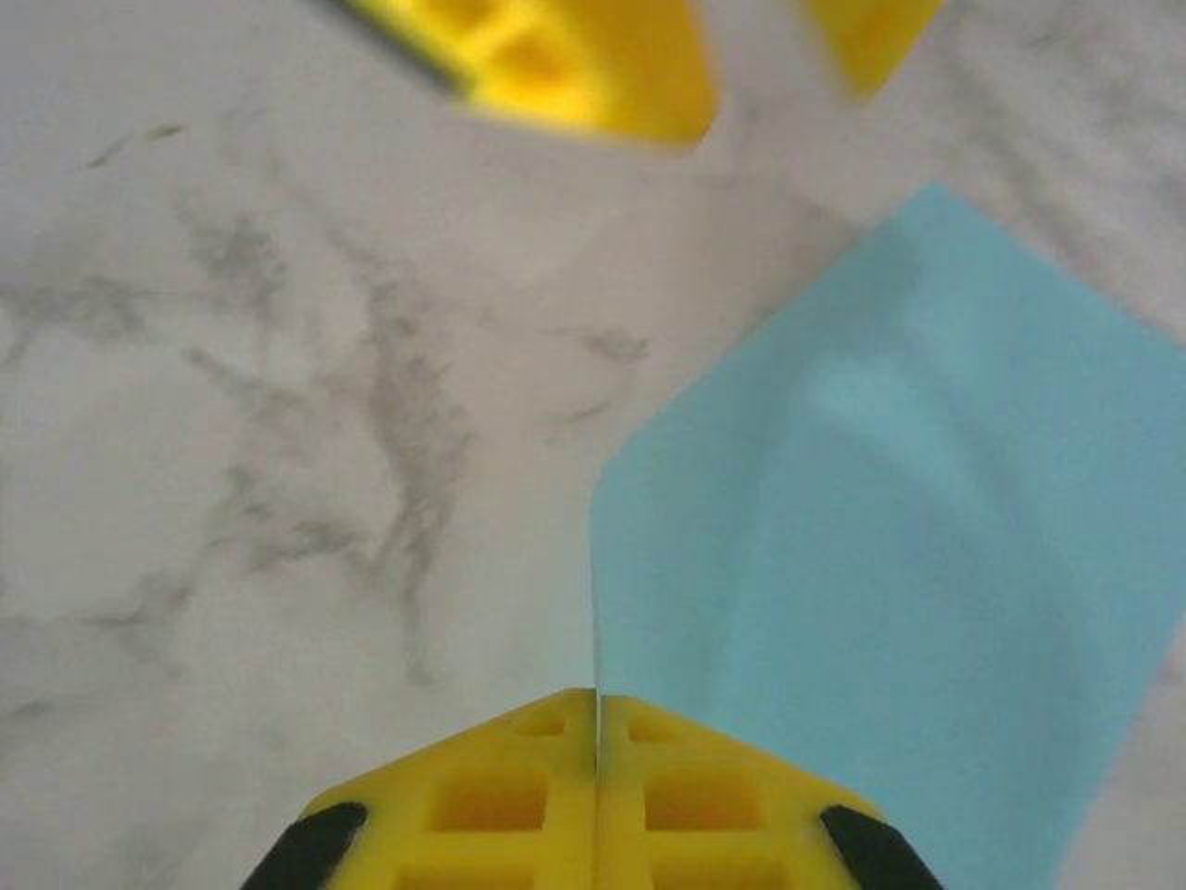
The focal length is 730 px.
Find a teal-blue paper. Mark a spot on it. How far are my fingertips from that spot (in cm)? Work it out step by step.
Where the fingertips would meet: pixel (597, 732), depth ≈ 9.3 cm
Teal-blue paper: pixel (892, 547), depth ≈ 14.3 cm
Ahead = object depth - fingertip depth = 14.3 - 9.3 = 5.0 cm
Right of the fingertips ≈ 5.8 cm
Down from the fingertips ≈ -1.7 cm
Straight-line distance = sqrt(ahead^2 + right^2 + down^2) = sqrt(5.0^2 + 5.8^2 + (-1.7)^2) = 7.8 cm
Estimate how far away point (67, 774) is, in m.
0.10
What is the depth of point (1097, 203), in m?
0.21
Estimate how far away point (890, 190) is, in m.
0.20
